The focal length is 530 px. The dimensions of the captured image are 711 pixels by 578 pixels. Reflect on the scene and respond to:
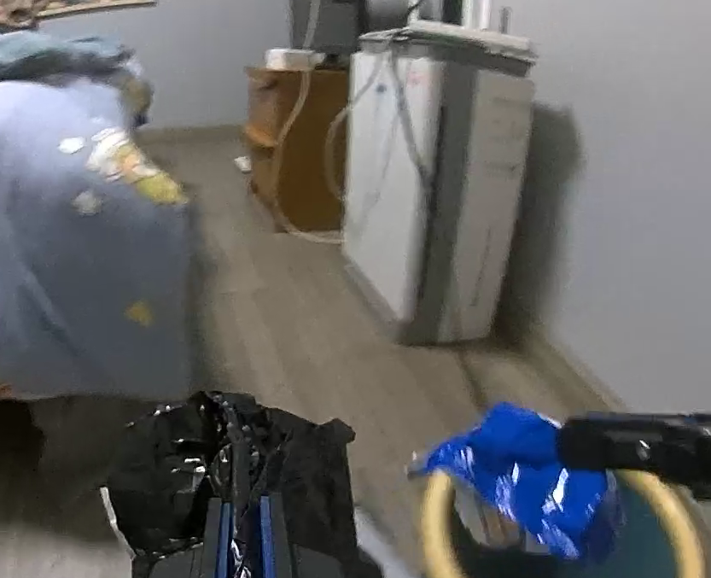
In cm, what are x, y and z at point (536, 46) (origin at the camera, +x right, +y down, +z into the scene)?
(39.0, -50.8, 96.7)

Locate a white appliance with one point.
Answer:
(436,197)

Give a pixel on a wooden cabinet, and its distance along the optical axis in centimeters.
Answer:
(300,154), 148.9 centimeters

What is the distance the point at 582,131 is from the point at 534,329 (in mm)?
418

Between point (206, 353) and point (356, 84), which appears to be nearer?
point (206, 353)

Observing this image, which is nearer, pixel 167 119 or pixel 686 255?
pixel 686 255

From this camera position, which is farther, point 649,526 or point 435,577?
point 649,526

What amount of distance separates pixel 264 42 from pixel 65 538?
2904 mm

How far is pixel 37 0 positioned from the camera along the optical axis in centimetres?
233.6

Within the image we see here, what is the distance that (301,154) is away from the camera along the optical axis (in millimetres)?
1490

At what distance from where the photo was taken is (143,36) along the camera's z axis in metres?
2.594

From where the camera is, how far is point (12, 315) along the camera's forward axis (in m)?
0.482

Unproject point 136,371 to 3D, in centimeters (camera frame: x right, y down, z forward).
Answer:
(-25.7, 9.4, 57.4)

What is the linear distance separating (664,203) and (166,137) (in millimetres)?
2736

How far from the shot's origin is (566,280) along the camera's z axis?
0.987m

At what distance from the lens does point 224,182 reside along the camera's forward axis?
2.087 meters

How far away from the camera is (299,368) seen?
3.168 ft

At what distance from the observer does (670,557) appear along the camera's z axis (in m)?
0.363

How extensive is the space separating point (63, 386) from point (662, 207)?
0.897 meters

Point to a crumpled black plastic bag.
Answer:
(197,470)

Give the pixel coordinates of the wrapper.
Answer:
[530,487]
